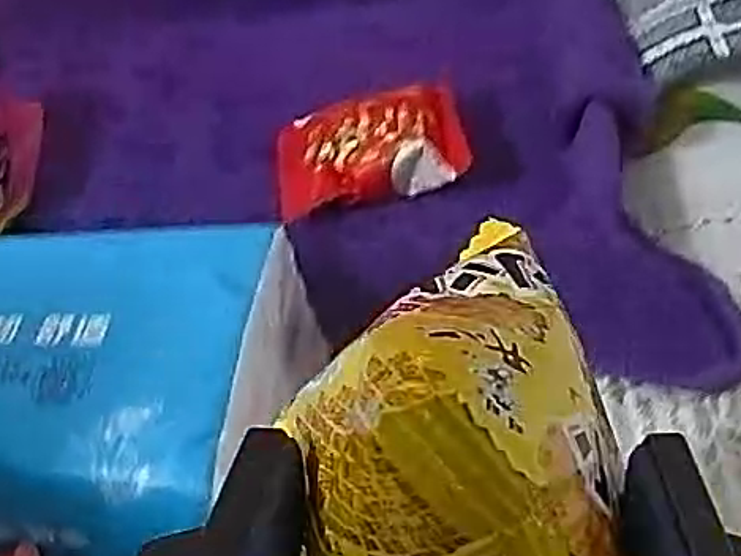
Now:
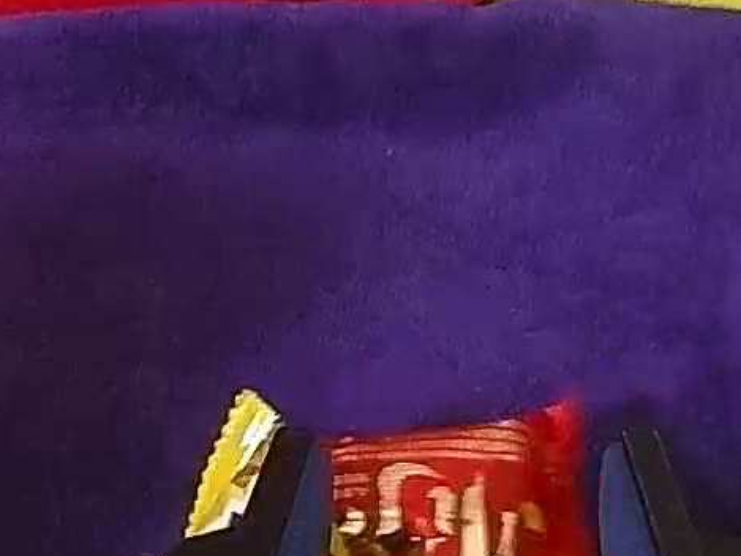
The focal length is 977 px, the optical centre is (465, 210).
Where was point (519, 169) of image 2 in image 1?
[422, 7]
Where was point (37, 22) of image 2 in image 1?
out of view
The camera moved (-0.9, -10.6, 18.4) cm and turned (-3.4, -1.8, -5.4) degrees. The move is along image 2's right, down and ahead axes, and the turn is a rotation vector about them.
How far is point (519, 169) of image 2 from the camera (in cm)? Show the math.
Same point in image 1: (422, 7)
Lens distortion: small
With the camera's turn undone = (422, 7) rotated by (3.4, 1.8, 5.4) degrees = (475, -56)
Parallax in y = -56 - 169 = -225 px
Pixels from centre = -56 - 210 = -266 px
Depth = (focal length * move down - pixels from centre * move ahead) / parallax = (977 * (-10.6) - (-266) * 18.4) / (-225) = (-10356.2 - (-4894.4)) / (-225) = -5461.8 / (-225) = 24.3 cm
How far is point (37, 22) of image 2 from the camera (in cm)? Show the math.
Same point in image 1: out of view, so can't triangulate
Depth by eye: about 25.6 cm
